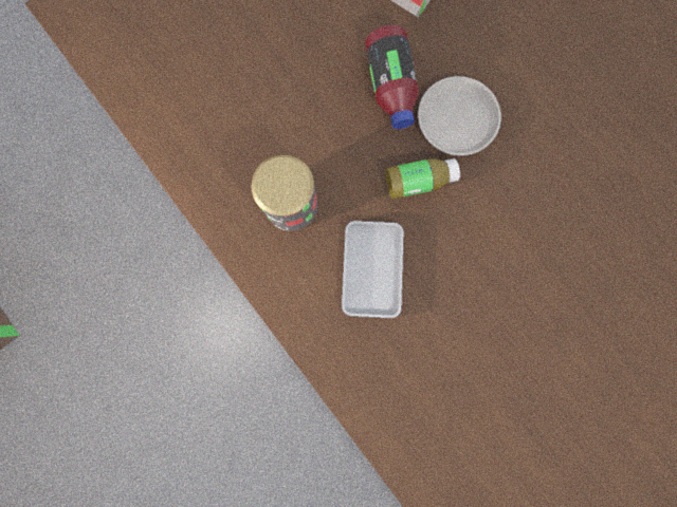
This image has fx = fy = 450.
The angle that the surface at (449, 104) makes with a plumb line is 90 degrees.
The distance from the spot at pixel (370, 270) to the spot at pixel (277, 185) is 183 mm.
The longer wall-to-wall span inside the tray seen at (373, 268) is 122 mm.
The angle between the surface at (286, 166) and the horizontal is 0 degrees.
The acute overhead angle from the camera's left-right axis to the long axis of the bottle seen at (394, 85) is 80 degrees.
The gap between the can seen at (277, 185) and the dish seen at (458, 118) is 174 mm.
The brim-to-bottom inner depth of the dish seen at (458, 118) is 14 mm.
